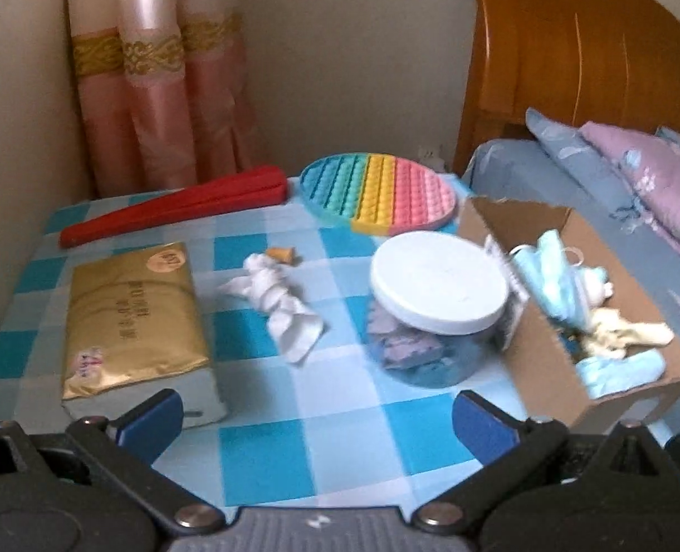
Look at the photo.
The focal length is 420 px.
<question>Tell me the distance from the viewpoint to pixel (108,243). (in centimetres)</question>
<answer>39.4 cm</answer>
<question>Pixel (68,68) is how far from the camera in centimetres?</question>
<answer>45.7 cm</answer>
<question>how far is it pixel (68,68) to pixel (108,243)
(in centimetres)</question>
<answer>31.8 cm</answer>
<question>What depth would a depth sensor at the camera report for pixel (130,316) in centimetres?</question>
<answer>23.3 cm</answer>
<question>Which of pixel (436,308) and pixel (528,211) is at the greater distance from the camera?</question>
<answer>Pixel (528,211)</answer>
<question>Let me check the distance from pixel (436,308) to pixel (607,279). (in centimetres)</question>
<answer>20.3 cm</answer>
